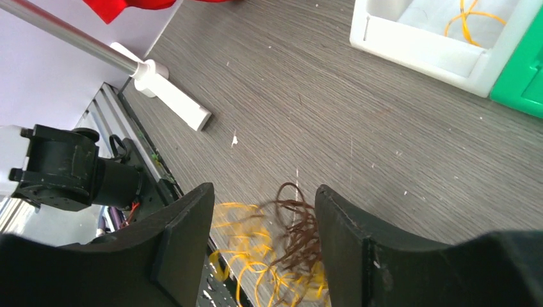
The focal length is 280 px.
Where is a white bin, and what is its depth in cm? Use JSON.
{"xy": [396, 25], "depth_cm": 21.7}
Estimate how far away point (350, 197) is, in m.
0.244
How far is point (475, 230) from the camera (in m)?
0.191
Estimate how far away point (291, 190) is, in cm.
27.8
